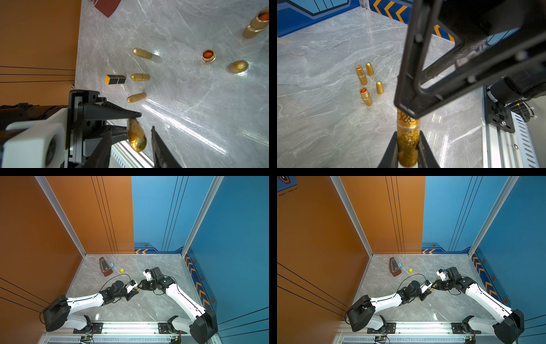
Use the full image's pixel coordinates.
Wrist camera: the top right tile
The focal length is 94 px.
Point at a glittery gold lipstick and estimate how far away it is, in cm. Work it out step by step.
Pixel: (407, 145)
Edges: (397, 138), (419, 138)
Size in pixels = 419 - 397 = 22 px
True size: about 1.7 cm
Depth = focal length * true size / size in pixels = 94 * 1.7 / 22 = 7.3 cm
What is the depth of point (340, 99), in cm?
24.1
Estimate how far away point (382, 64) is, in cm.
32.8
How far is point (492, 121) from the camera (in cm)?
25.5
